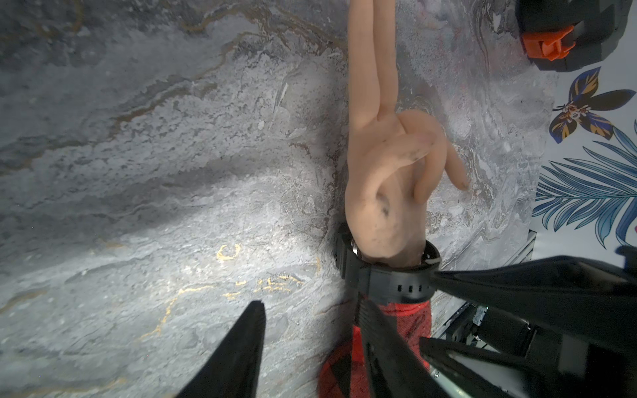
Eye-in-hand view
Seen from the camera, the surface at (333, 129) lies at a depth of 167 mm.
From where the picture was taken, the surface at (230, 213) is about 138 mm away.
In this photo, of the surface at (283, 245) and the surface at (329, 319), the more distant one is the surface at (329, 319).
Looking through the camera, the surface at (111, 292) is about 114 mm away.
The straight-line distance between the surface at (205, 174) and the surface at (111, 292) is 72 mm.
